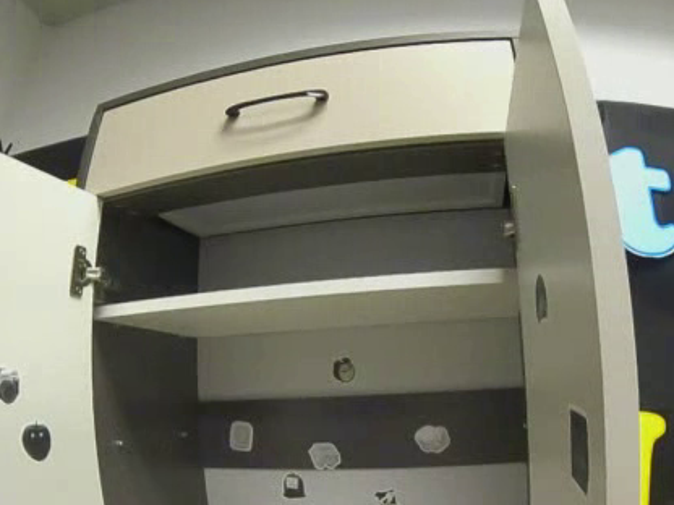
Along the optical axis, the surface at (658, 190) is offset behind the surface at (574, 382) by 22.0 cm.
The surface at (389, 418) appears at a camera distance of 20.0 cm.
Along the camera's viewing axis, the surface at (18, 305) is 12.5 cm out.
Of the two, the surface at (114, 29) and the surface at (140, 473), the one nearest the camera is the surface at (140, 473).
Relative to the camera, the surface at (645, 492) sits at a depth of 21.5 cm.
The Euclidean distance from the surface at (140, 473) to the surface at (574, 382) measures 16.3 cm.
The straight-line distance between the surface at (645, 492) and the surface at (658, 190) is 21.1 cm.
